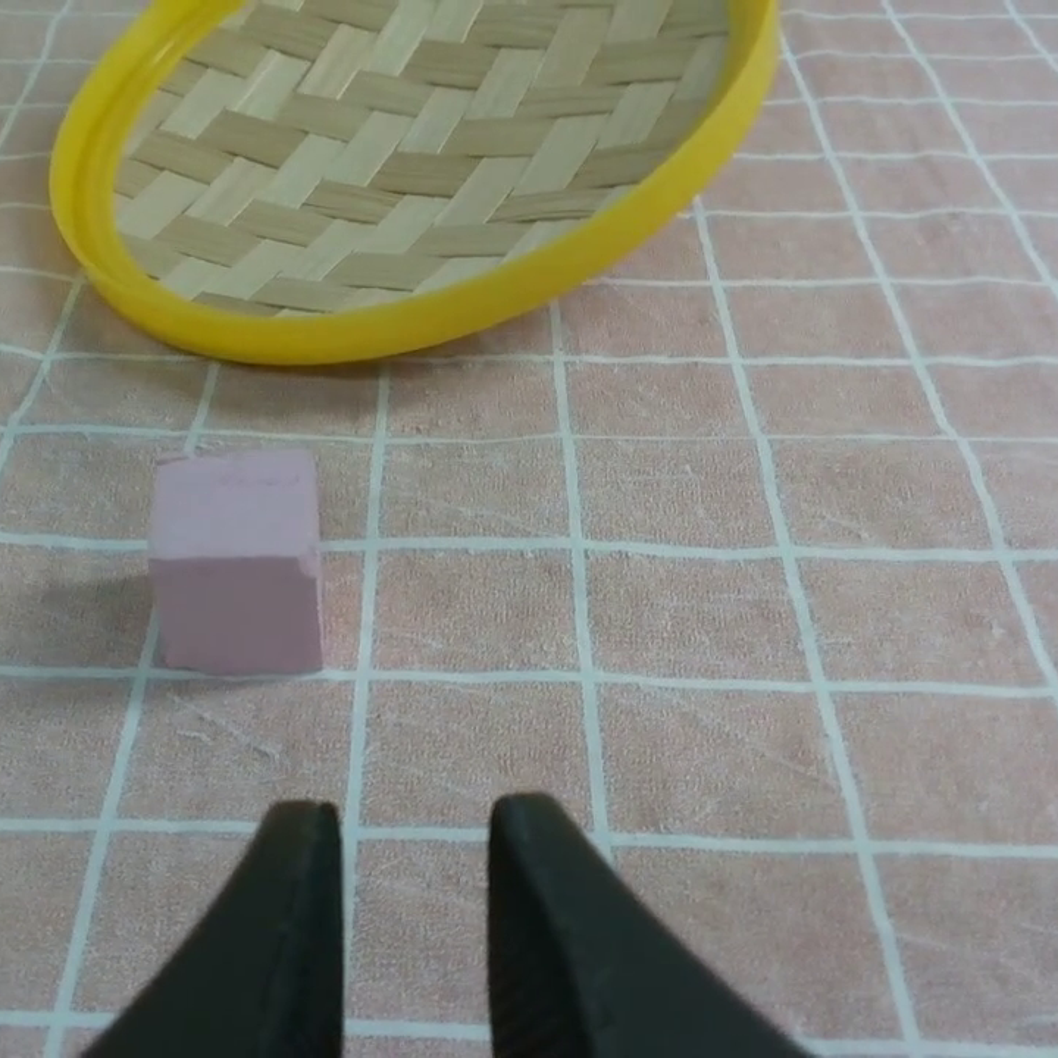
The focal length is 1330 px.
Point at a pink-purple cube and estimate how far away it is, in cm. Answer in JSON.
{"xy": [232, 501], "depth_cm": 28.1}
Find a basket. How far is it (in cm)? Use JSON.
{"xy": [357, 171], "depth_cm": 42.7}
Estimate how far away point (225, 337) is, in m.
0.367
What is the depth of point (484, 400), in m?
0.363
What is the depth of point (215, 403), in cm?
36.6
